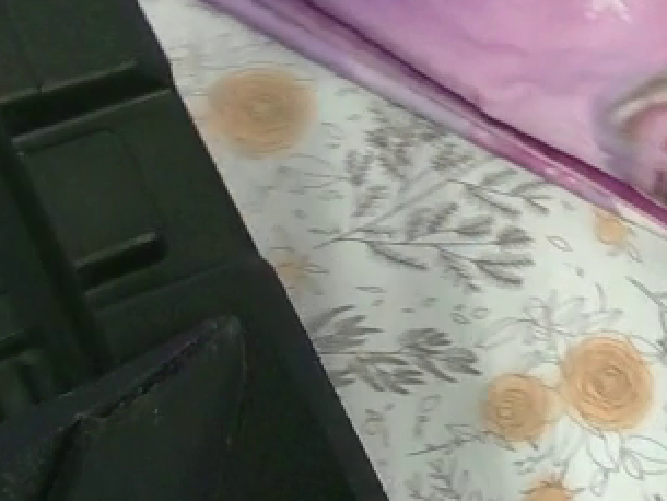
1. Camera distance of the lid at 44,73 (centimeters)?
16.0 cm
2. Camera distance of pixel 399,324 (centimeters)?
34.1 cm
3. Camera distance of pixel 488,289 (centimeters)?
34.7 cm
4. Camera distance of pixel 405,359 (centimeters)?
33.7 cm
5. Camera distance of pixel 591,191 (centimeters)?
35.4 cm
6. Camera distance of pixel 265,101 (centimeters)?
36.3 cm
